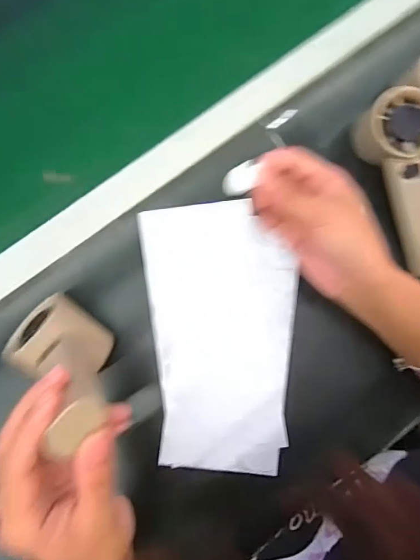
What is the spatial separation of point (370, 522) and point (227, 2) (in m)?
0.503

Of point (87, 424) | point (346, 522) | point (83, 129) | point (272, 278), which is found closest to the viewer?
point (87, 424)

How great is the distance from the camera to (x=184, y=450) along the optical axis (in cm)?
38.3

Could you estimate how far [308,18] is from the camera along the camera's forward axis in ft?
1.515

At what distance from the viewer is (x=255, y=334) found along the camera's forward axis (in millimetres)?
392

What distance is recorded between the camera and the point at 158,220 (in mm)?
396

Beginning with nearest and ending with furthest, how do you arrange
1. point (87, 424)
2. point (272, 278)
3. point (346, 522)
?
point (87, 424), point (346, 522), point (272, 278)

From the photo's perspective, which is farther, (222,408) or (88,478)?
(222,408)

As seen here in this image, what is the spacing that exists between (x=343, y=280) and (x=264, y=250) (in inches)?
3.64

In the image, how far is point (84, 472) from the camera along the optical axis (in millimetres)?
240

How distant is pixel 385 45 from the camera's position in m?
0.396

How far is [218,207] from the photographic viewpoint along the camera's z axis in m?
0.394

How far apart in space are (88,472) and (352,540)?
0.525ft

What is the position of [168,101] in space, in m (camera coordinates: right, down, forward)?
(-0.047, -0.206, 0.499)

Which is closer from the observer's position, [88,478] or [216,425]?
[88,478]

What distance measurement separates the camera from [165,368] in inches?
15.33

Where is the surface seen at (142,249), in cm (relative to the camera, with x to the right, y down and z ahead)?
(-6.1, -2.8, 39.6)

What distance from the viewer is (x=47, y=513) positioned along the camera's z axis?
0.247 meters

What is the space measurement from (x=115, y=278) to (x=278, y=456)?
209mm

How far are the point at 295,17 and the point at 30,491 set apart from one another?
494 mm

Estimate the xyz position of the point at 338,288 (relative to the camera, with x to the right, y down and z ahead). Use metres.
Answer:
(0.095, 0.006, 0.319)

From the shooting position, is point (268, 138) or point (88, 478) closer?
point (88, 478)

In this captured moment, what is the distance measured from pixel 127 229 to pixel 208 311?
0.341 ft
